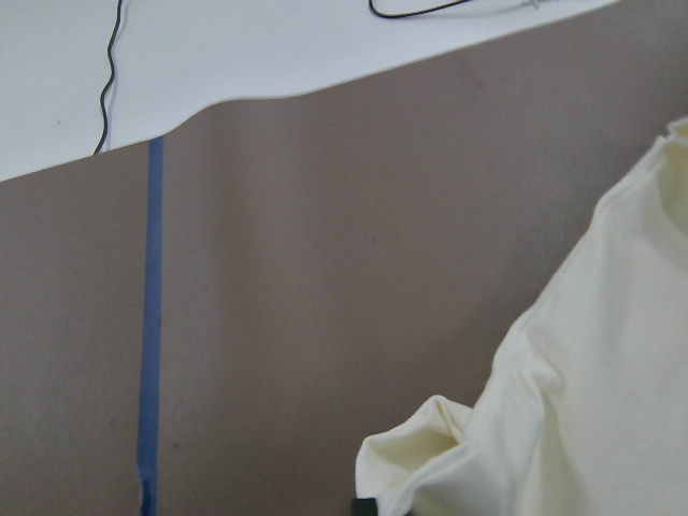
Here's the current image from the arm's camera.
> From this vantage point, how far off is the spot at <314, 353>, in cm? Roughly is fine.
~24 centimeters
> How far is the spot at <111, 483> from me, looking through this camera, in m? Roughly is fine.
~0.22 meters
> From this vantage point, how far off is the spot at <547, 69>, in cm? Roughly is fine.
~29 centimeters
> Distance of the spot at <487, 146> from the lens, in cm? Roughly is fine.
~27 centimeters
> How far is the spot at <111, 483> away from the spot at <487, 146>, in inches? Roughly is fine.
~10 inches
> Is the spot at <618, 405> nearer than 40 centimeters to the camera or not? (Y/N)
Y
